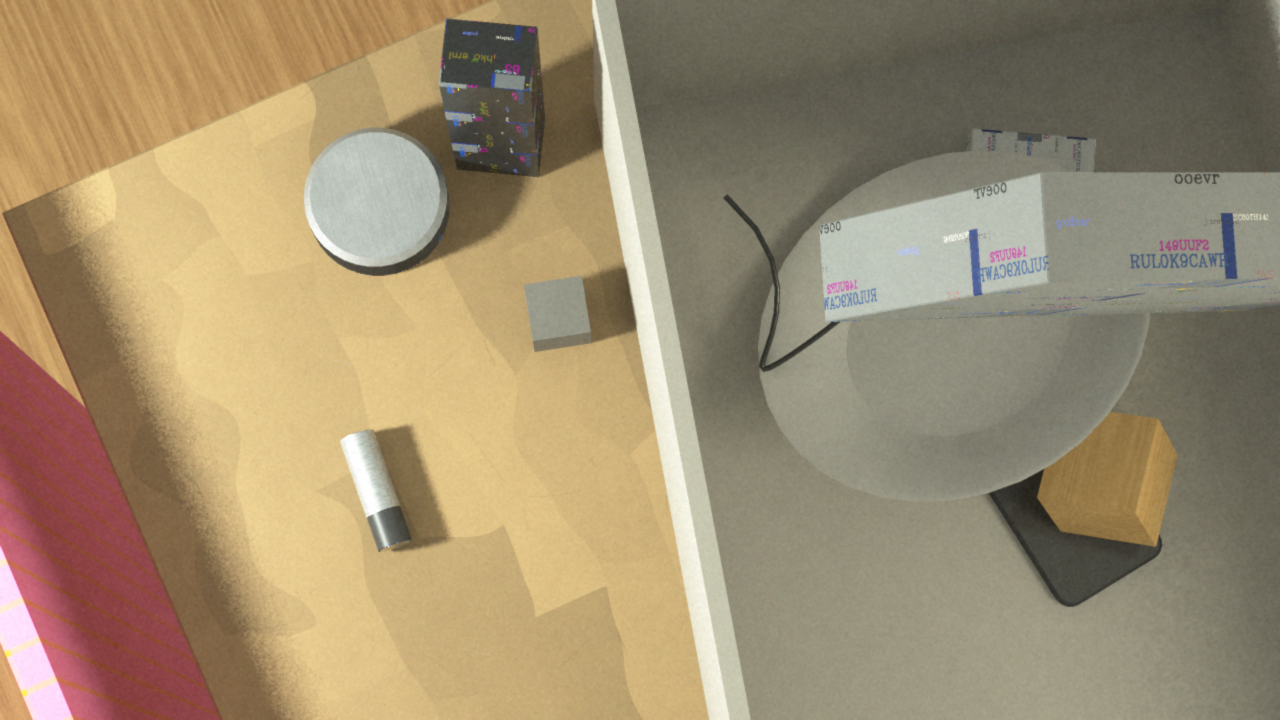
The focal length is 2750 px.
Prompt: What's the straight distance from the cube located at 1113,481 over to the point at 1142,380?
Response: 0.12 metres

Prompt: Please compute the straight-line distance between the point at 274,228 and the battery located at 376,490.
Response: It comes to 0.18 metres.

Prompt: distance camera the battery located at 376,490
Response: The camera is 1.61 metres from the battery located at 376,490.

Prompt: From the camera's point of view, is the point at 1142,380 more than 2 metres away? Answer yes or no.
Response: No.

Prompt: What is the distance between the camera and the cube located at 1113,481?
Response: The cube located at 1113,481 sits about 1.55 metres away.

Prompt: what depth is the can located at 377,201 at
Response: Looks like 1.63 metres.

